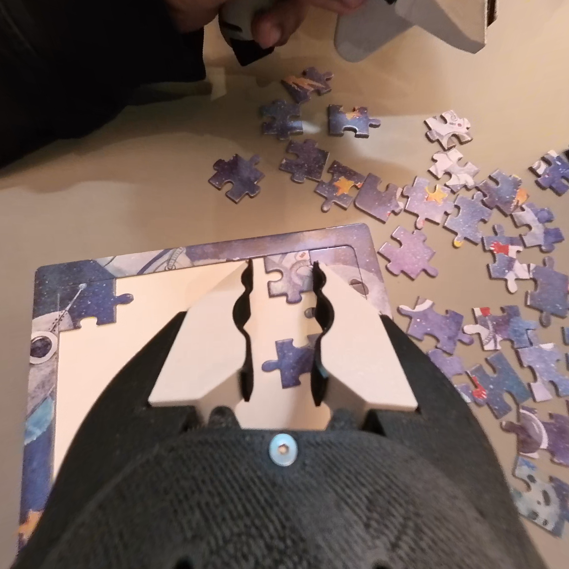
measured depth of pixel 16,490 = 5 inches
pixel 294,254 range from camera = 6 inches
pixel 88,199/pixel 50,426 farther from lens = Pixel 88,199
point-to-point distance pixel 556,343–pixel 172,86 = 13 inches
foreground pick, pixel 172,86 vs pixel 556,343 = Pixel 556,343
distance pixel 16,490 to pixel 294,254 = 8 inches
